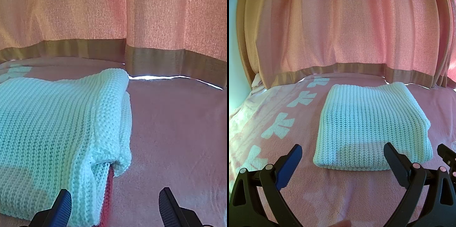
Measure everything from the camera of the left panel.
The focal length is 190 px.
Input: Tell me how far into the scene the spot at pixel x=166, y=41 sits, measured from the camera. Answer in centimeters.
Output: 41.3 cm.
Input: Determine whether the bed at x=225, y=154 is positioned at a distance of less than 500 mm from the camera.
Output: Yes
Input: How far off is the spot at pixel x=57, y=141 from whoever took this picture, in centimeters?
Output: About 18.2 cm.
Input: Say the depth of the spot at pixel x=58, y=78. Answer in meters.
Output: Estimated at 0.459 m.
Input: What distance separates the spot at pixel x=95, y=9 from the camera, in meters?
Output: Depth: 0.432 m.
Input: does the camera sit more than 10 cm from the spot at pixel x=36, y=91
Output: Yes
